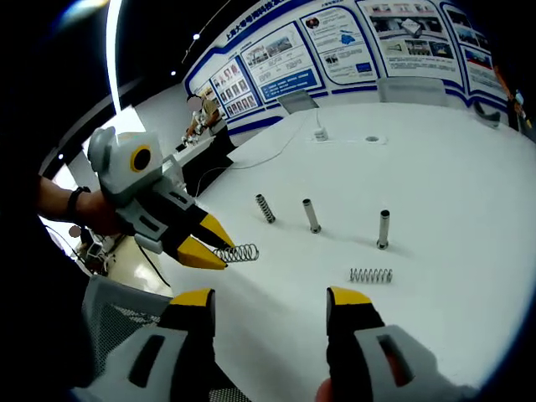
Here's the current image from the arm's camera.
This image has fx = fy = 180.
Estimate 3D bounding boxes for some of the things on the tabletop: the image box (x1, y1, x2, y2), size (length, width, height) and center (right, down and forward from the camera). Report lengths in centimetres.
- metal pin: [377, 210, 390, 250], [1.4, 1.1, 5.7], [13.8, 3.7, 17.5] cm
- metal pin: [302, 198, 322, 234], [1.4, 0.6, 5.7], [6.4, 2.5, 24.6] cm

